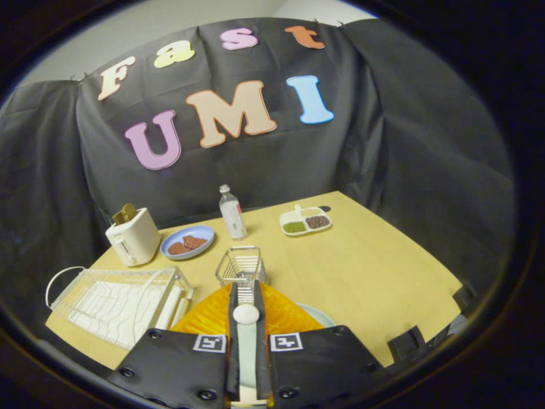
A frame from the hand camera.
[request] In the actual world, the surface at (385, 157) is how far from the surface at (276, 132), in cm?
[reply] 63cm.
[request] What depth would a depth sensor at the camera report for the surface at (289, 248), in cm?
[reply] 51cm.
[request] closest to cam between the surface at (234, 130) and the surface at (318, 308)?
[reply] The surface at (318, 308).
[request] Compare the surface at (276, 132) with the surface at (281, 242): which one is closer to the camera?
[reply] The surface at (281, 242).
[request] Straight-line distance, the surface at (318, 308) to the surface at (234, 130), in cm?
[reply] 85cm.
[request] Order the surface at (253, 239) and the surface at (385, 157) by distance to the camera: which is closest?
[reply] The surface at (253, 239).
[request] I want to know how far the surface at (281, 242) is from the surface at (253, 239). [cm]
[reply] 10cm.
